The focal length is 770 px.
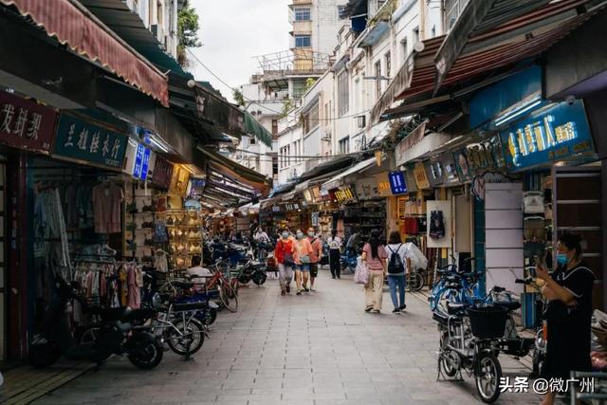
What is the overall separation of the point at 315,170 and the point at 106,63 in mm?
25984

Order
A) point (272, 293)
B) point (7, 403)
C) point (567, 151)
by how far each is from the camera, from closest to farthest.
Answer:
point (7, 403)
point (567, 151)
point (272, 293)

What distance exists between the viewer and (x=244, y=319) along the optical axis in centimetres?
1582

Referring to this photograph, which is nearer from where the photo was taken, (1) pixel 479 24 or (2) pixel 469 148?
(1) pixel 479 24

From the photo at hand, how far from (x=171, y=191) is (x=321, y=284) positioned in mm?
7029

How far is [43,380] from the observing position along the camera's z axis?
377 inches

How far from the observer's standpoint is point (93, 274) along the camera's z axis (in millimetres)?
11727

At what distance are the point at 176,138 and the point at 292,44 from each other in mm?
49177

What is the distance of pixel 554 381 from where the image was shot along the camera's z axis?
722 centimetres

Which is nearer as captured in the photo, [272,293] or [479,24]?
[479,24]

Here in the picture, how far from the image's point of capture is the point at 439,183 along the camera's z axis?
1869 cm

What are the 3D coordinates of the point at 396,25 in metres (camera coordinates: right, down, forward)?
(3.02, -5.74, 25.00)

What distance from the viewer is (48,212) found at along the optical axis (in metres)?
11.1

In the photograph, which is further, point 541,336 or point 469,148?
point 469,148

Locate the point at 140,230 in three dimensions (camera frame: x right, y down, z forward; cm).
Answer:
(-344, 60, 1633)

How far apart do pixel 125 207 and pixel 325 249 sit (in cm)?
1774

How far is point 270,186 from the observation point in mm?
24953

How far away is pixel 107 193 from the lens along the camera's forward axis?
13.7m

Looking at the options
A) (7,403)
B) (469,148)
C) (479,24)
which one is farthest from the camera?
(469,148)

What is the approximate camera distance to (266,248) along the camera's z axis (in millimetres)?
32906

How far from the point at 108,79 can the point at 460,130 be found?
7.46 metres

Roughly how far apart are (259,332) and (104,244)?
126 inches

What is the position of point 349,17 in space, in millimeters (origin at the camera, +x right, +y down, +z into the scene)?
(1927, -7747, 32344)
